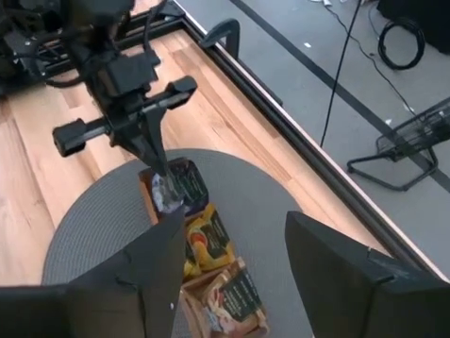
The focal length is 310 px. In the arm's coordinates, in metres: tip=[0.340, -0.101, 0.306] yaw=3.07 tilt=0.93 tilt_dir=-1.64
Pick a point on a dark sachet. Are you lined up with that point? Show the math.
Dark sachet: at (182, 185)
Spot straight below the gripper: (222, 321)
Error right in the picture: about -0.047 m
Error up in the picture: about 0.152 m
Picture right, in the arm's axes = (cos(yaw), sin(yaw)) = (cos(3.07), sin(3.07)) = (-0.997, 0.072)
Picture up, in the arm's axes = (-sin(yaw), cos(yaw)) = (-0.072, -0.997)
Move = error right * picture right + error up * picture up = -0.047 * (-0.997, 0.072) + 0.152 * (-0.072, -0.997) = (0.036, -0.155) m
New position = tip + move = (0.340, -0.101) + (0.036, -0.155) = (0.376, -0.256) m
Distance to move = sqrt(0.036^2 + (-0.155)^2) = 0.159 m
Lined up (within 0.02 m)? 0.159 >= 0.02, so no
